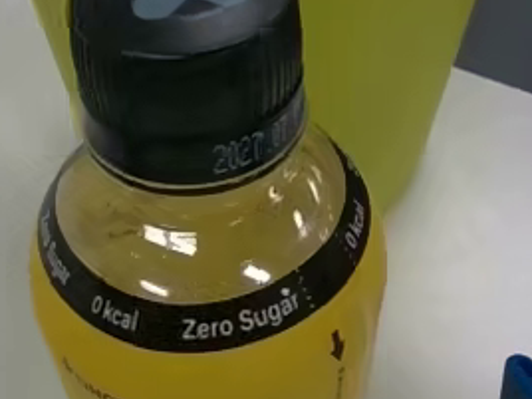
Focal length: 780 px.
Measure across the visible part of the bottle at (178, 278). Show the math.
True size ≈ 5.7 cm
Opposite edges: (32, 256), (377, 308)
Size in pixels = √((377 - 32)² + (308 - 256)²) = 349 px
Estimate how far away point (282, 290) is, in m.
0.11
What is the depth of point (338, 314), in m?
0.12
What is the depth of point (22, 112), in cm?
39.5
